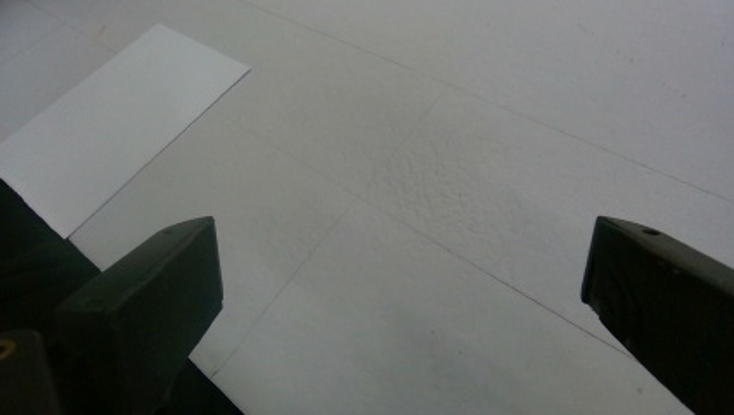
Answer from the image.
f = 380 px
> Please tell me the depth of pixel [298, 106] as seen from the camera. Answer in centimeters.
23.2 cm
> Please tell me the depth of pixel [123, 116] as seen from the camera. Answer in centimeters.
24.5 cm
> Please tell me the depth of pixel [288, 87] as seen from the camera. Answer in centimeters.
24.1 cm
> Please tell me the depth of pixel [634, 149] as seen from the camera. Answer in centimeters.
19.4 cm
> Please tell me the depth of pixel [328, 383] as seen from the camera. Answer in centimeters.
15.8 cm
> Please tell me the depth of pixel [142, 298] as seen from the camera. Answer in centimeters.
6.3 cm
